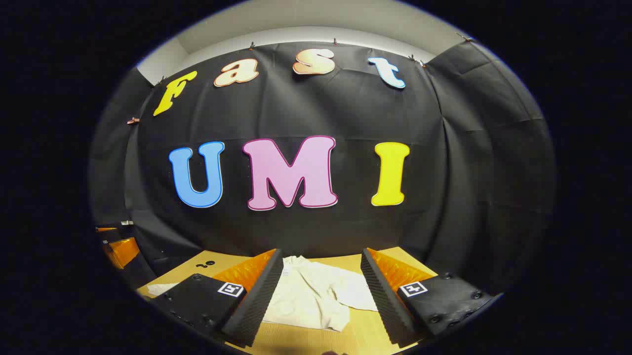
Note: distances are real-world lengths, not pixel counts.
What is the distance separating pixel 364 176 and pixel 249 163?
0.492 meters

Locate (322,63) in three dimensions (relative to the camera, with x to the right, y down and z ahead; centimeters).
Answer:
(2.9, -68.7, 59.9)

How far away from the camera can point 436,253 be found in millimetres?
615

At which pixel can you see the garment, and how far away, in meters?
(311, 296), 0.370 meters

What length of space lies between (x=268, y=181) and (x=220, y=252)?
590mm

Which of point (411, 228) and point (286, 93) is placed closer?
point (286, 93)

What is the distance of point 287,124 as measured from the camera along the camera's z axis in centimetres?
60.9

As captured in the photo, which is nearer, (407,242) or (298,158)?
(298,158)

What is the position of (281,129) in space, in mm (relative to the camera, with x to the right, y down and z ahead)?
(-146, -243, 609)

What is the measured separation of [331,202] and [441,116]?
0.903 m

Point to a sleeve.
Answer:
(358,296)

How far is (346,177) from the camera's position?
658 mm

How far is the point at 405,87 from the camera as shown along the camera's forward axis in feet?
2.096

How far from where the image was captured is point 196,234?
67.2cm

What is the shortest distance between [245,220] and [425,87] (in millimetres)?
1341

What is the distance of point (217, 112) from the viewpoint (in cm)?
56.2

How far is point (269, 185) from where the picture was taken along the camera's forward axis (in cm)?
64.3

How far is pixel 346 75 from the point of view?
1.979 ft
